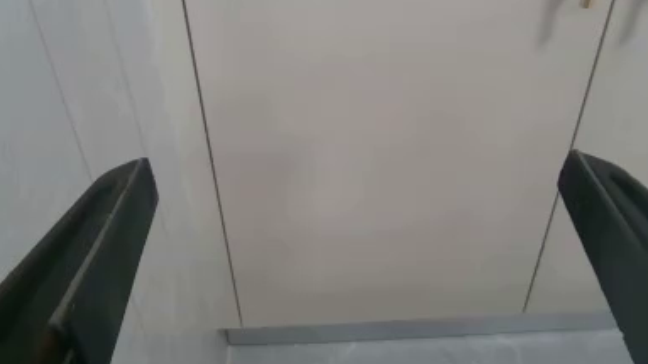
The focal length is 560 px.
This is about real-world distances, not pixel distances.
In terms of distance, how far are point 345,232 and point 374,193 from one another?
0.219 ft

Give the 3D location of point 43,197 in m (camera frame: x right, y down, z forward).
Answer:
(-0.150, 0.008, 0.292)

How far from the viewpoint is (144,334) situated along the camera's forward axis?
44.2 cm

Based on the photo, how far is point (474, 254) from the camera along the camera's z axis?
2.307ft

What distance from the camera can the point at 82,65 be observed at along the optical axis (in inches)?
13.54

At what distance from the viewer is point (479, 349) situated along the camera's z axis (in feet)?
2.767

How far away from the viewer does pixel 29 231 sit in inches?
10.97

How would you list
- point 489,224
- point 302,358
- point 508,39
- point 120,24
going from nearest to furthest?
1. point 120,24
2. point 508,39
3. point 489,224
4. point 302,358

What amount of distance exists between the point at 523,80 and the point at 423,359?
46.3 cm

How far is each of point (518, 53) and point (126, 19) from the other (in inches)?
14.18

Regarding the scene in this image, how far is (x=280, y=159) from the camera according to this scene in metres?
0.602

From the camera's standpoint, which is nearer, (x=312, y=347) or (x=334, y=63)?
(x=334, y=63)

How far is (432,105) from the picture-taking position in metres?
0.571

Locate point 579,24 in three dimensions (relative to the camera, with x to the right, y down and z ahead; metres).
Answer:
(0.242, -0.149, 0.526)

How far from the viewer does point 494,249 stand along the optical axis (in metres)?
0.701

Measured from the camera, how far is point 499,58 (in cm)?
54.3

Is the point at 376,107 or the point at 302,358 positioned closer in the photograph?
the point at 376,107

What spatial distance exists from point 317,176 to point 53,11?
351 mm

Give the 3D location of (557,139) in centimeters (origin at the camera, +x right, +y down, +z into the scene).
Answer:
(25.4, -4.6, 60.4)

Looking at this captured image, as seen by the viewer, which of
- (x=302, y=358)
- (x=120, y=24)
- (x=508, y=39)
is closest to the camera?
(x=120, y=24)

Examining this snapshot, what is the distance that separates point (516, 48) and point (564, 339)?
526mm

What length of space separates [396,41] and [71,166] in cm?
32.2
